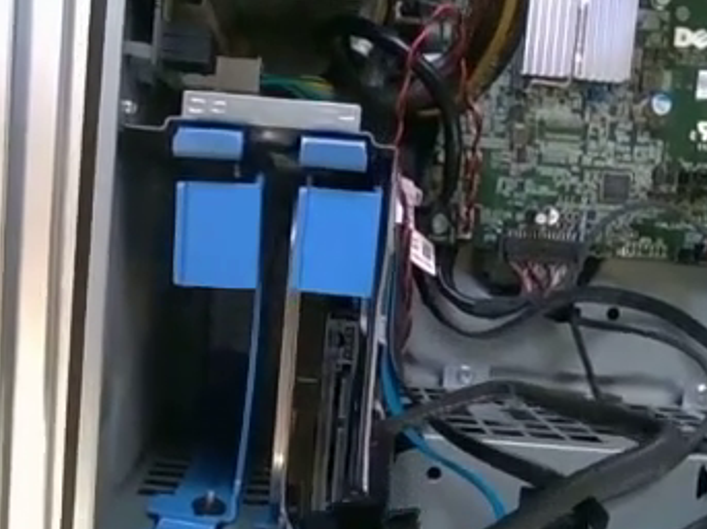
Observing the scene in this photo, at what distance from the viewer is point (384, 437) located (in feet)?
0.837

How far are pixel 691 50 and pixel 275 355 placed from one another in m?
0.227

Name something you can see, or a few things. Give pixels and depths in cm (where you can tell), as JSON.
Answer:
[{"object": "thin blue cable", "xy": [475, 482]}, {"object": "disk", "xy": [330, 392], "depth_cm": 21.2}]

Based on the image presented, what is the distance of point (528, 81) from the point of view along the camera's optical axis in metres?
0.343

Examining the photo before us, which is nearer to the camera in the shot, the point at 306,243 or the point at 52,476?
the point at 306,243

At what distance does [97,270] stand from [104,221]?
0.012m

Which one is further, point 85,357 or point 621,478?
point 621,478

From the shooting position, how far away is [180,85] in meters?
0.227

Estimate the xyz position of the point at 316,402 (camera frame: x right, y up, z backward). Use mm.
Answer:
(-10, -36, -213)

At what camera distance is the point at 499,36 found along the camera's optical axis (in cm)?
27.7

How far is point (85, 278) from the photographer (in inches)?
7.44

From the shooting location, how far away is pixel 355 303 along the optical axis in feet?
0.692

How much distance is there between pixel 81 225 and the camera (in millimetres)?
188

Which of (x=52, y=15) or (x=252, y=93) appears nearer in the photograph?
(x=252, y=93)

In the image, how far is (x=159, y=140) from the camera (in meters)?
0.206

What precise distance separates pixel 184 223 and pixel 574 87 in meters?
0.205

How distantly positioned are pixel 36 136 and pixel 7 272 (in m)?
0.062

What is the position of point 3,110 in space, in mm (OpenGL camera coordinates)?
(-154, 68, -350)
